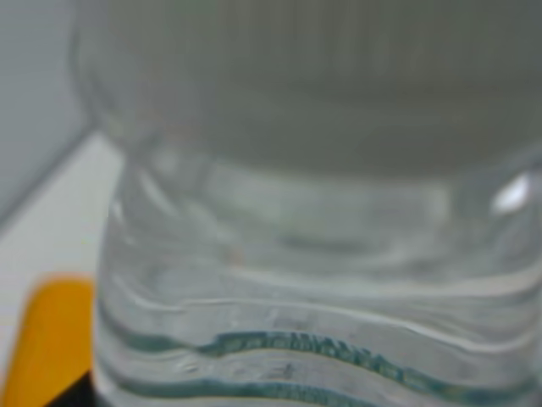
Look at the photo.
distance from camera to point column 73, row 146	18.1 inches
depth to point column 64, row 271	13.8 inches
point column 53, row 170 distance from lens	17.0 inches
